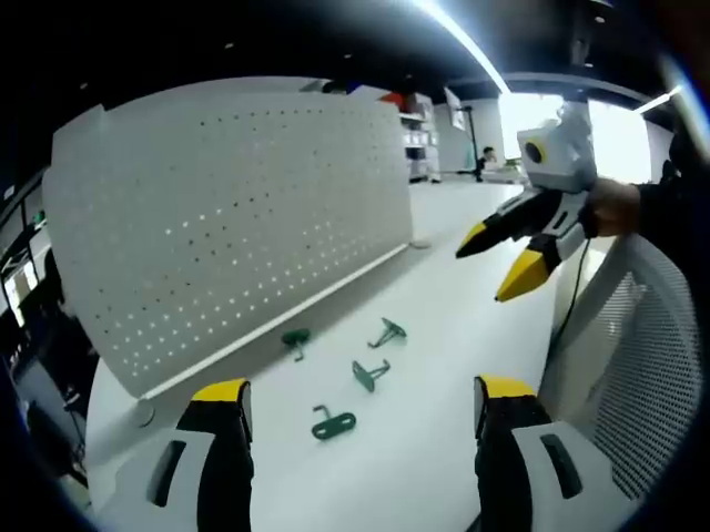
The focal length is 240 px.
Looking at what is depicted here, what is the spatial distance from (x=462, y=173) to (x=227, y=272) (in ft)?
7.274

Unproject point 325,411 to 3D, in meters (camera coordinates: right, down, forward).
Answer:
(-0.035, 0.147, 0.216)

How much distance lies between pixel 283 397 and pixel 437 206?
0.984 m

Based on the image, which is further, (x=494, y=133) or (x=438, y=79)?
(x=494, y=133)

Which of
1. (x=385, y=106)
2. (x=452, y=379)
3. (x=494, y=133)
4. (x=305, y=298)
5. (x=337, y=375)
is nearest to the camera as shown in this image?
(x=452, y=379)

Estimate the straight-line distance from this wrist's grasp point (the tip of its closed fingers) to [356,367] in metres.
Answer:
0.139

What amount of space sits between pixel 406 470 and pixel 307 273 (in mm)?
334

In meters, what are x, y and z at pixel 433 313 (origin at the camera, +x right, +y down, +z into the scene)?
(0.112, 0.062, 0.340)

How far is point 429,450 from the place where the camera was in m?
0.158

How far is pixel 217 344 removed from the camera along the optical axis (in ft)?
0.993

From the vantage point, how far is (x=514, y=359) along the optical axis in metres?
0.225

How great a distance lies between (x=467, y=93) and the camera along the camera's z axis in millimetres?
3638

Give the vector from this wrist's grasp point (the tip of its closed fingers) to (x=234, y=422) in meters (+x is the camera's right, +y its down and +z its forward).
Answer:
(-0.044, 0.006, -0.059)

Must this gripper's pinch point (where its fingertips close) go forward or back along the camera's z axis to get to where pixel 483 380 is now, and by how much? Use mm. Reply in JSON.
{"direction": "back", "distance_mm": 31}

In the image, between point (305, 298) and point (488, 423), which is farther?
point (305, 298)

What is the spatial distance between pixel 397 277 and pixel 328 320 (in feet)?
0.557

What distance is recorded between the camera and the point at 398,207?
54.9cm

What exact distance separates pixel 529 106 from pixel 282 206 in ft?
17.429

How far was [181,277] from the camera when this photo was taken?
249 millimetres

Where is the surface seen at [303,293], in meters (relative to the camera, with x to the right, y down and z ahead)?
(-0.097, 0.038, 0.405)

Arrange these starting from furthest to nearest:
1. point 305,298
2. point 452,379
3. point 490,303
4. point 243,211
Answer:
point 305,298 > point 490,303 > point 243,211 > point 452,379

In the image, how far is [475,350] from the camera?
0.255 meters

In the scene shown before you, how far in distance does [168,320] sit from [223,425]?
0.278 m

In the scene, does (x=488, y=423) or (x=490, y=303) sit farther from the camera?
(x=490, y=303)

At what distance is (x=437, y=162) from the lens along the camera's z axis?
170.02 inches

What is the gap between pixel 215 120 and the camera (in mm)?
227

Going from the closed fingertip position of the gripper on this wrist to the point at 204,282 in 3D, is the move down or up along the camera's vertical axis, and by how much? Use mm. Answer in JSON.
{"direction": "up", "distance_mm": 36}
